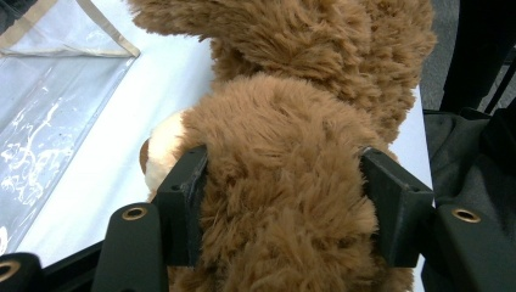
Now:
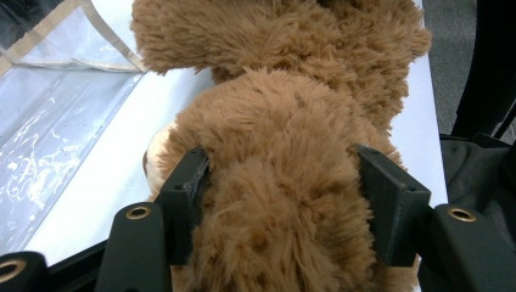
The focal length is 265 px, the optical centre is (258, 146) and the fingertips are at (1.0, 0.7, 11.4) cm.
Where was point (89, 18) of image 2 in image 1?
[79, 2]
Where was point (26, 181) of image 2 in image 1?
[24, 168]
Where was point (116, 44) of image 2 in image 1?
[106, 28]
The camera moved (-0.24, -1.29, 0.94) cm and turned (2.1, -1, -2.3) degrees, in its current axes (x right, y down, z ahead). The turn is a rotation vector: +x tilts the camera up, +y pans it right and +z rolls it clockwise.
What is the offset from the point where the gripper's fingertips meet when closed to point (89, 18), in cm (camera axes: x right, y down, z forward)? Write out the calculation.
Same point in image 1: (79, 2)
Lens distortion: small
Corrected for the turn = (79, 2) rotated by (-2.1, 1, 2.3) degrees = (95, 9)
Shift in y = 9 - 18 = -9 px, too small to triangulate
Depth by eye ~ 22.6 cm
Right of the camera ~ -14.6 cm
Down from the camera ~ -11.0 cm
From the fingertips = (right, down, depth) - fingertips = (-14.6, -11.0, 22.6) - (1.0, 0.7, 11.4) = (-15.6, -11.7, 11.2) cm
Would the fingertips close on that exact spot? no
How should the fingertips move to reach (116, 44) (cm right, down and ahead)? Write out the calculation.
Same point in image 1: (106, 28)
Lens distortion: small
Corrected for the turn = (106, 28) rotated by (-2.1, 1, 2.3) degrees = (119, 35)
Shift in y = 35 - 44 = -9 px, too small to triangulate
Depth by eye ~ 26.5 cm
Right of the camera = (x - centre x) * depth / focal length = (116 - 258) * 26.5 / 265 = -14.2 cm
Down from the camera = (y - centre y) * depth / focal length = (44 - 146) * 26.5 / 265 = -10.2 cm
From the fingertips = (right, down, depth) - fingertips = (-14.2, -10.2, 26.5) - (1.0, 0.7, 11.4) = (-15.2, -10.9, 15.1) cm
Would the fingertips close on that exact spot? no
